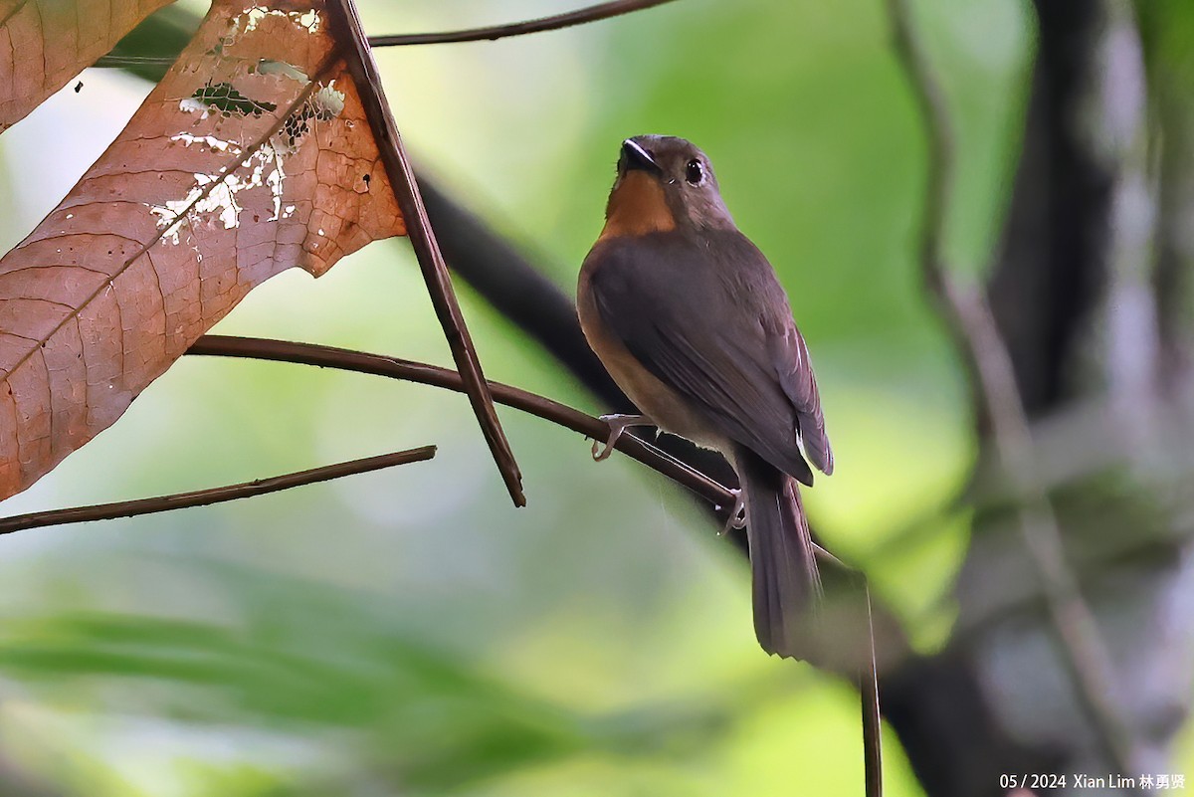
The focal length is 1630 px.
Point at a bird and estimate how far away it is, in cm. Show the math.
Pixel: (709, 360)
Edges: (627, 138), (799, 658)
Span in the image = sqrt((799 - 627)^2 + (658 - 138)^2) = 548 px
True span ≈ 14.0 cm
Distance = focal length * true span / span in the image = 1630 * 14.0 / 548 = 41.6 cm
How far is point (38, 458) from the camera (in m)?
0.25
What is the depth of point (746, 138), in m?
0.51
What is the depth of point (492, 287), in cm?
40.6
